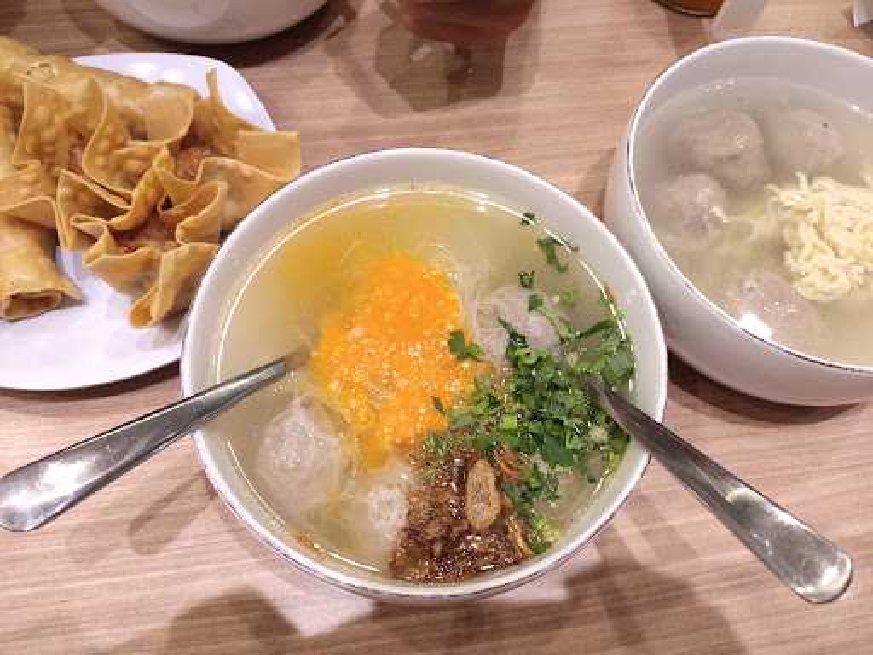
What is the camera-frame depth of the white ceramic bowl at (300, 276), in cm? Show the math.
Edge pixels: (180, 374), (669, 374)
Real size across the view ~ 19.1 cm
Apparent size = 669 - 180 = 489 px
Focal length ~ 720 px
Depth = focal length * real size / apparent size = 720 * 19.1 / 489 = 28.1 cm
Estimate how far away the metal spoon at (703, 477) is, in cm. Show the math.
Edge pixels: (589, 388), (850, 584)
Real size across the view ~ 9.3 cm
Apparent size = sqrt((850 - 589)**2 + (584 - 388)**2) = 326 px
Depth = focal length * real size / apparent size = 720 * 9.3 / 326 = 20.5 cm
